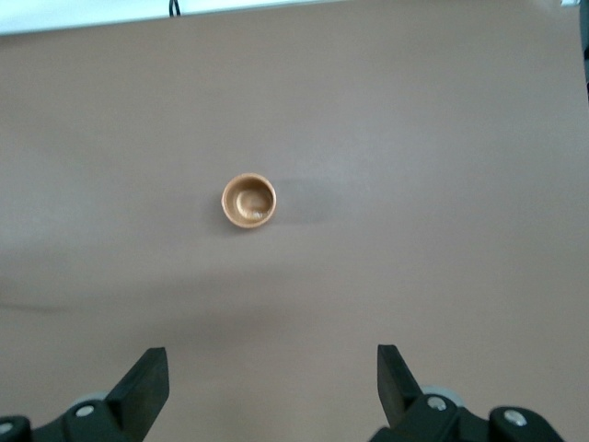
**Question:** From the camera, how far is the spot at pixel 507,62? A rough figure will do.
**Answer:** ~662 mm

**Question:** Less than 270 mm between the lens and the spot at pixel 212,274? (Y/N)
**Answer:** N

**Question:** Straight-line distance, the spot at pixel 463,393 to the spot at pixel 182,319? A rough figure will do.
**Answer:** ~555 mm

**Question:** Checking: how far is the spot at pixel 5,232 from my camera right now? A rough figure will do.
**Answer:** ~648 mm

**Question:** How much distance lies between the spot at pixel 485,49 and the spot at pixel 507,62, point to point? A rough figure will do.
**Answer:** ~49 mm

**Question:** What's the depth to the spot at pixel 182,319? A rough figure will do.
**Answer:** ~663 mm

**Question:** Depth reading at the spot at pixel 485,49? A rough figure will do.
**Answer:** ~660 mm

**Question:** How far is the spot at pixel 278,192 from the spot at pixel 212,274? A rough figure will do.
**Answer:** ~196 mm

